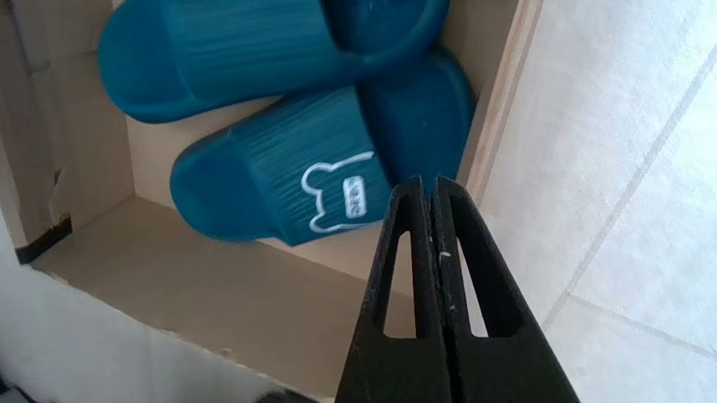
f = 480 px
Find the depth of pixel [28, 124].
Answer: 329 mm.
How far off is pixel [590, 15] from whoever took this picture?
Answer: 262 mm.
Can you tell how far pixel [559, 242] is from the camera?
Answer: 336 mm.
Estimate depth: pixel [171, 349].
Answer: 617 mm.
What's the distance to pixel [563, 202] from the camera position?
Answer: 321 mm.
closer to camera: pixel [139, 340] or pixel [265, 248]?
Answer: Pixel [265, 248].
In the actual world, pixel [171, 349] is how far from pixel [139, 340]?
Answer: 54 mm.
